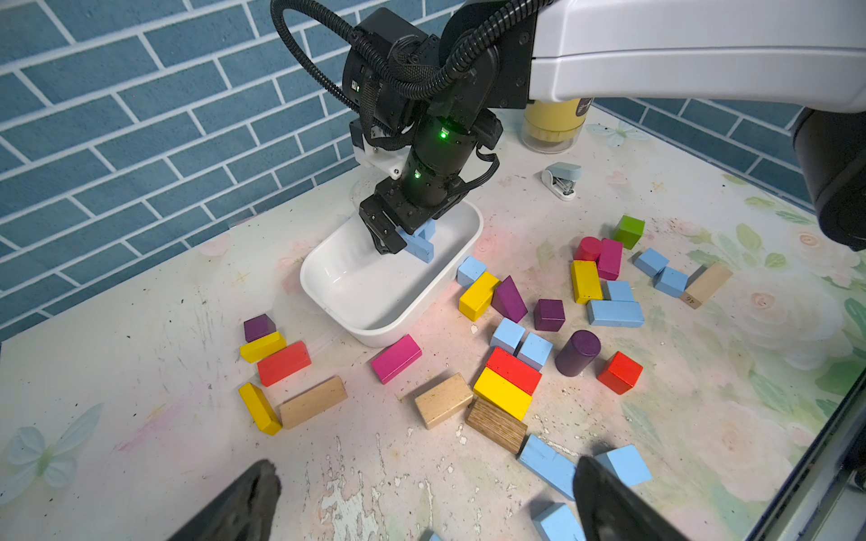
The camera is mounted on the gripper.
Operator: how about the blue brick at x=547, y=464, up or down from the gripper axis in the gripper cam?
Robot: Head down to aim at the blue brick at x=547, y=464.
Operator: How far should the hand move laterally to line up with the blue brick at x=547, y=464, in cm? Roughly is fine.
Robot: 13 centimeters to the right, approximately.
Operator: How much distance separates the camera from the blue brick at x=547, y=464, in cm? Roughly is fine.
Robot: Around 30 centimeters.
